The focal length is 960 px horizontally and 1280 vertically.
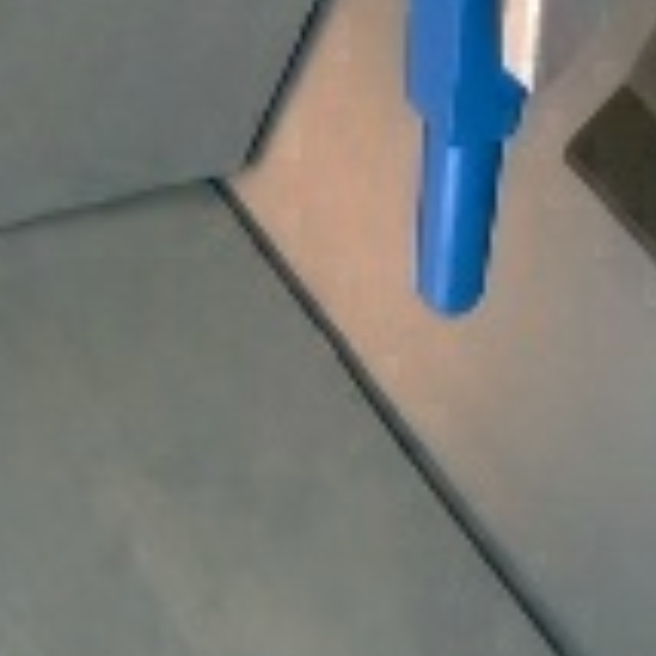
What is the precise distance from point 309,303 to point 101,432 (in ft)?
0.374

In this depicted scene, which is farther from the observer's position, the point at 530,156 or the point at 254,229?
the point at 254,229

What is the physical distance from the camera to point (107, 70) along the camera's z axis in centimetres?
45.7

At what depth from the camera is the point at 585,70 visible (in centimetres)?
41.3

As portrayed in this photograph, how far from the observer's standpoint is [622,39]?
402 mm

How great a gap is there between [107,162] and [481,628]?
0.827 feet

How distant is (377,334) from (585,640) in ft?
0.489

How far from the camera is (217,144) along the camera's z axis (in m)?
0.516

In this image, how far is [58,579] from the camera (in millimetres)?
472

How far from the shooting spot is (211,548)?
47.4cm

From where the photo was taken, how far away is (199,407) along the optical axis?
49.6cm

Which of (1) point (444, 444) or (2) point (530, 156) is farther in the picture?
(1) point (444, 444)

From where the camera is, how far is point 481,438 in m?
0.468

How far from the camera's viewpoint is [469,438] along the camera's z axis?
1.547ft

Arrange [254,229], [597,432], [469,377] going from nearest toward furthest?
[597,432], [469,377], [254,229]

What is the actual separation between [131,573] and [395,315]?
0.505 feet

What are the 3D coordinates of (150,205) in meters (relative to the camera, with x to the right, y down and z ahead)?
(-0.096, -0.051, 0.534)

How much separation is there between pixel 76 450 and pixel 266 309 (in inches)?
4.16

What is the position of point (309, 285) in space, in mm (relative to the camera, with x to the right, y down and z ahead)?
(-9, -18, 514)

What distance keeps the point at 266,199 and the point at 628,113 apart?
0.683ft

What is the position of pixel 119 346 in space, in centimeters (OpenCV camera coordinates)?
(-10.5, 0.5, 50.7)

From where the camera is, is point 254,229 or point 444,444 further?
point 254,229

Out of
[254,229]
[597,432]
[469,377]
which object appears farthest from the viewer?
[254,229]
